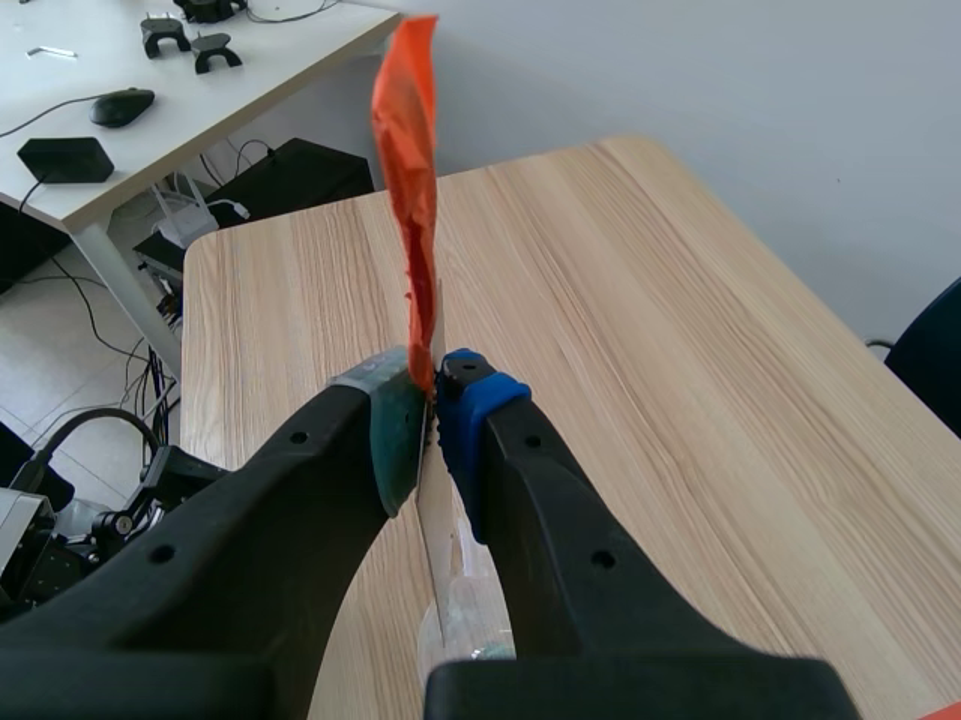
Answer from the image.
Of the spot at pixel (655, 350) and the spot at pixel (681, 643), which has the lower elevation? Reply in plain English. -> The spot at pixel (655, 350) is lower.
